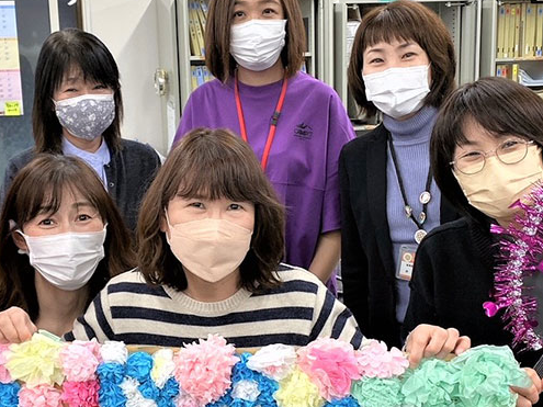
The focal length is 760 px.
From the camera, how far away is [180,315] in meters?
1.51

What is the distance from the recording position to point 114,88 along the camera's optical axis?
211cm

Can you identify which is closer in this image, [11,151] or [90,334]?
[90,334]

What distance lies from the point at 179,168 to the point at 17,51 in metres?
3.58

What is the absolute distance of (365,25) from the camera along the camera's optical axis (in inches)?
80.6

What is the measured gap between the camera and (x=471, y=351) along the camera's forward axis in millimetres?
1161

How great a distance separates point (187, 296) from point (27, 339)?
0.38 meters

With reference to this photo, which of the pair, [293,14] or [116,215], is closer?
[116,215]

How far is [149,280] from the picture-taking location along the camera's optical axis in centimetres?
154

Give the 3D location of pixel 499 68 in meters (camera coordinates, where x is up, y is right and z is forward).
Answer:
(0.94, 1.58, 5.33)

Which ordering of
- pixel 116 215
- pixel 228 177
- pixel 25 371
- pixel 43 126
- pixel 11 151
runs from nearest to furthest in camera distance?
pixel 25 371
pixel 228 177
pixel 116 215
pixel 43 126
pixel 11 151

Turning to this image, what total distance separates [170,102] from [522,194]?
374 cm

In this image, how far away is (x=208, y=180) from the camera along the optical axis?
1471 mm

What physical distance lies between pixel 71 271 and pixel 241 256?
431mm

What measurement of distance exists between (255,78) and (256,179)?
0.86 metres

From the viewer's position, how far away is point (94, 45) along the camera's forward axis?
6.84ft

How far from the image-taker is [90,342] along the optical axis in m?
1.22

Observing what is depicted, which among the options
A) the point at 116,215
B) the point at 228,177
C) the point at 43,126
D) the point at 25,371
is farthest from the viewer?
the point at 43,126

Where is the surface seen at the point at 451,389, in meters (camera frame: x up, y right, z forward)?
(-0.28, 0.27, 1.14)

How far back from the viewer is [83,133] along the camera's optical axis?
209cm

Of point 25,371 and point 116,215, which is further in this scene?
point 116,215

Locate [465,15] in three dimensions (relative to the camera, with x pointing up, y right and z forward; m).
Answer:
(1.26, 1.30, 5.14)

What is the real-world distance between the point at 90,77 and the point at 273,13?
1.85ft
